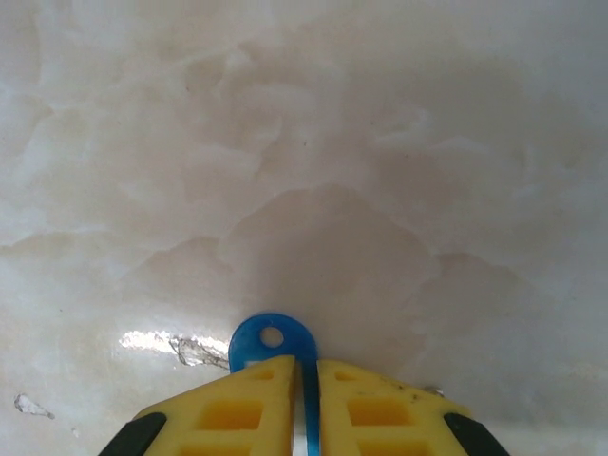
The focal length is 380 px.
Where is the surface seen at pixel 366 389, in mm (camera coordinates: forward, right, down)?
(72, 12, 31)

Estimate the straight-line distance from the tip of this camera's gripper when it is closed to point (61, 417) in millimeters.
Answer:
70

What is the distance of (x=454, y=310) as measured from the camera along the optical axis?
86 mm

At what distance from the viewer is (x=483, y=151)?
79 millimetres

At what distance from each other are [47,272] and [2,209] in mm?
19

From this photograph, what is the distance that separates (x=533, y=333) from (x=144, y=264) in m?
0.094

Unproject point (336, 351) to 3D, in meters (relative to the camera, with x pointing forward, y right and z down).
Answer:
(0.091, 0.008, 0.029)

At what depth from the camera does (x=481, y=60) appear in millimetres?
76

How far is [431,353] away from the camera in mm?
89

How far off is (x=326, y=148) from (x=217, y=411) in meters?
0.058

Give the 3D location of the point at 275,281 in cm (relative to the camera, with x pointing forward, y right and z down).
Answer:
(8.9, -0.7, 1.2)

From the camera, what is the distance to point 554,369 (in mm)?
87

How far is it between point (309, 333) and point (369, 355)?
1.5cm

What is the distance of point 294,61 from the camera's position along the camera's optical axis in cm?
7.9

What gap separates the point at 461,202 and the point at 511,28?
0.036 metres

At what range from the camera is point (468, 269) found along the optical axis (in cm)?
8.4

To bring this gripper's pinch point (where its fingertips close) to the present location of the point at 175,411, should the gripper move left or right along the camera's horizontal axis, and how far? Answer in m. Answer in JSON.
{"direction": "left", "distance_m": 0.023}

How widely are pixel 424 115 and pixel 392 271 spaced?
1.37 inches

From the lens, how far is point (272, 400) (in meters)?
0.068

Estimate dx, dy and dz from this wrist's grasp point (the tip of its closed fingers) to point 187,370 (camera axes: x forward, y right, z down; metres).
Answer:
(0.002, -0.031, 0.000)

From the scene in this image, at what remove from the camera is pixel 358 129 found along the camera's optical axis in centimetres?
8.1
